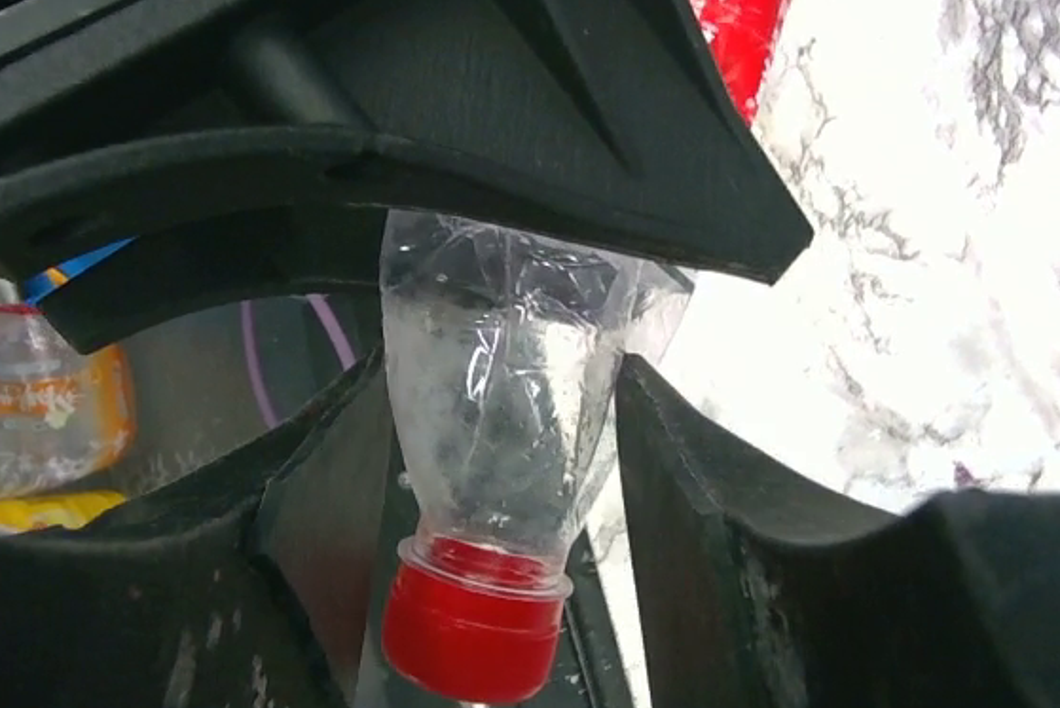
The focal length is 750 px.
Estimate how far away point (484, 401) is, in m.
0.12
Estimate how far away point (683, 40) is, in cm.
11.4
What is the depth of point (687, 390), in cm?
44.1
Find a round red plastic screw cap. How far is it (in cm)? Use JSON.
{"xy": [463, 634], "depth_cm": 11.9}
